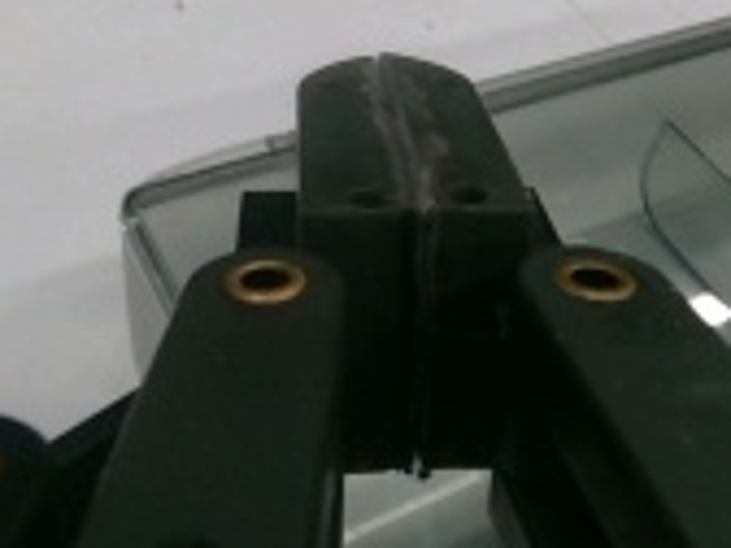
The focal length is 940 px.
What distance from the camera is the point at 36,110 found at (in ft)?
0.704

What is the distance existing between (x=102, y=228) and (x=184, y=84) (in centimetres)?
5.0

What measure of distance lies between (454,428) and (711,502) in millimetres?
34

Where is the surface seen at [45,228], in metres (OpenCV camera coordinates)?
(-0.067, -0.010, 0.195)

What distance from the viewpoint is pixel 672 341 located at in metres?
0.070

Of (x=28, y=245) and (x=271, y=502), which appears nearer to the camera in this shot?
(x=271, y=502)

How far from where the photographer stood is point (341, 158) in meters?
0.091

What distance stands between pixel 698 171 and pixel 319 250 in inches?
6.68

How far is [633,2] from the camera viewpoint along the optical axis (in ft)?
0.924

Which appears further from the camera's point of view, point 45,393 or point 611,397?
point 45,393

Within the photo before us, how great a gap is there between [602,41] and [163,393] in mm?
231

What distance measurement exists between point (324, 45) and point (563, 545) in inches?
7.47

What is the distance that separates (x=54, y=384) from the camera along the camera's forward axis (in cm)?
17.3

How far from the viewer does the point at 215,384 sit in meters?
0.065

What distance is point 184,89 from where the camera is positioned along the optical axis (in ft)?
0.744

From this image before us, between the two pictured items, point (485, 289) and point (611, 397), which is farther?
point (485, 289)

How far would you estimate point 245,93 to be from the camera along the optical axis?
0.753ft

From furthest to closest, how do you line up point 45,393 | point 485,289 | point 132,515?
point 45,393
point 485,289
point 132,515

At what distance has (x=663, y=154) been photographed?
0.706 ft

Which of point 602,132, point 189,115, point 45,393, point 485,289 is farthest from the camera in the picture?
point 189,115

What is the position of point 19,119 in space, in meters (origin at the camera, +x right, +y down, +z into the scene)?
(-0.080, -0.036, 0.212)

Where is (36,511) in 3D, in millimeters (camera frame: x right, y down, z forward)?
(-21, 15, 59)
